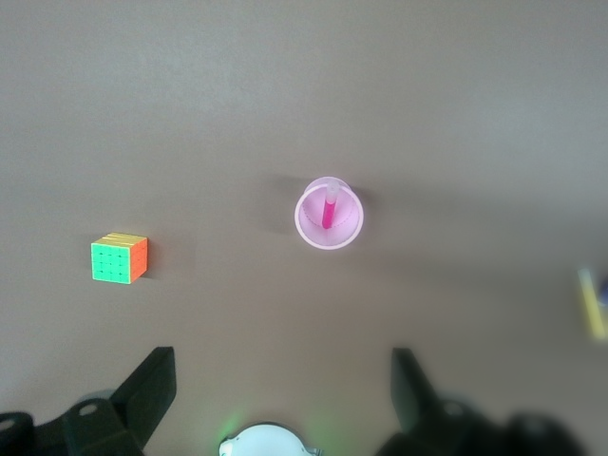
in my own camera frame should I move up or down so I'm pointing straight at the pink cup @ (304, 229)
I'd say up.
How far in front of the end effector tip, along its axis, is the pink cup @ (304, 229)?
About 35.6 centimetres.
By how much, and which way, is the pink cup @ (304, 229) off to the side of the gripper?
Close to 0.7 centimetres to the right.
